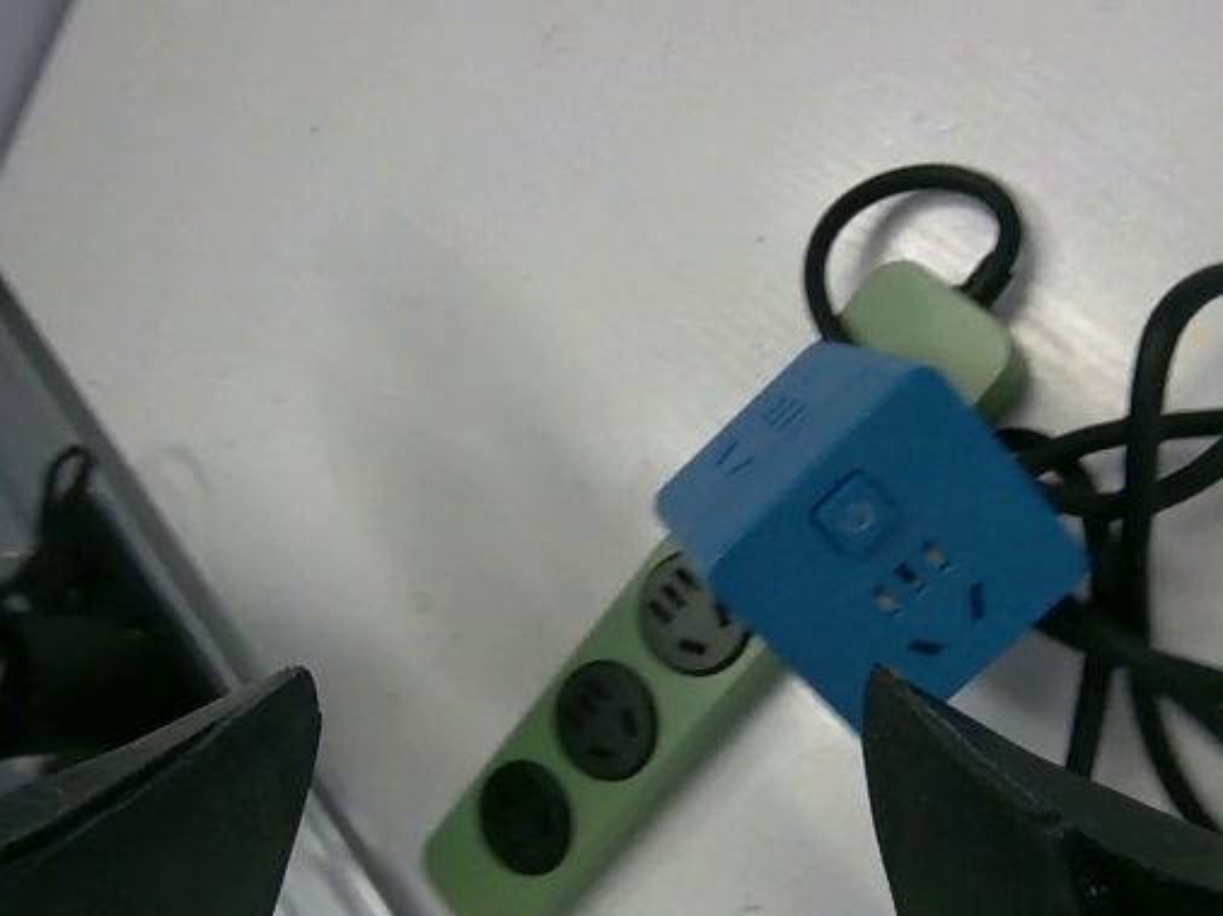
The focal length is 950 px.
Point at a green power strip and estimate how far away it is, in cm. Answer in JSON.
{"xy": [665, 670], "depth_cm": 28.2}
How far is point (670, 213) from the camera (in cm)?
31.3
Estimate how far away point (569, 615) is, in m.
0.332
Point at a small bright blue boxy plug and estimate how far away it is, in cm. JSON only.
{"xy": [859, 518], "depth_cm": 17.9}
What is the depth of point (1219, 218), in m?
0.235
